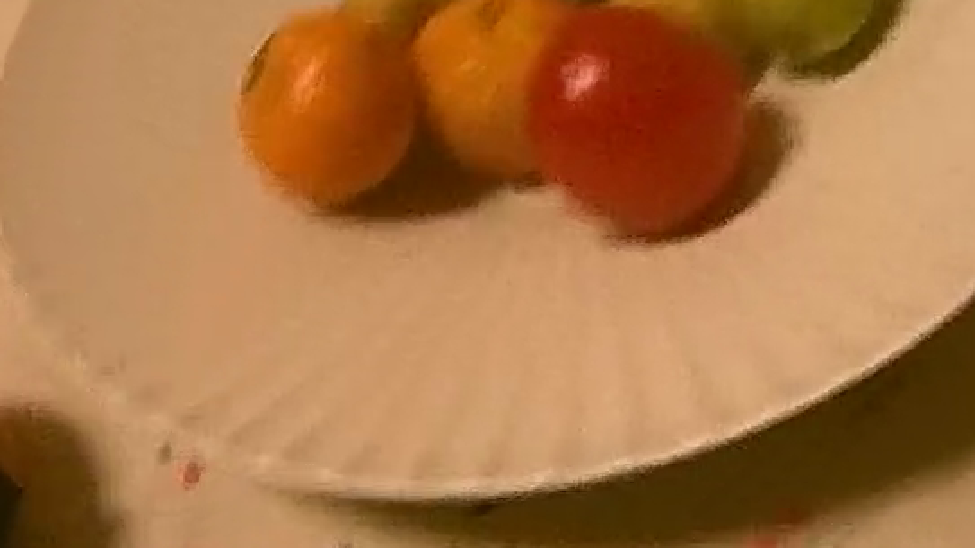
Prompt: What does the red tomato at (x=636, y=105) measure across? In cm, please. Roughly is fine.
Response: 4 cm.

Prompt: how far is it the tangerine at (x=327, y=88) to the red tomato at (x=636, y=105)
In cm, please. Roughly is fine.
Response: 6 cm.

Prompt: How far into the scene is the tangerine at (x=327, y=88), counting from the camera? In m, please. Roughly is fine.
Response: 0.22 m.

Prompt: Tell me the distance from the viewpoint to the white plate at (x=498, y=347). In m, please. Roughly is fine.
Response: 0.21 m.

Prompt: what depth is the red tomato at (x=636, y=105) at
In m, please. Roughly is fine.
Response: 0.21 m.

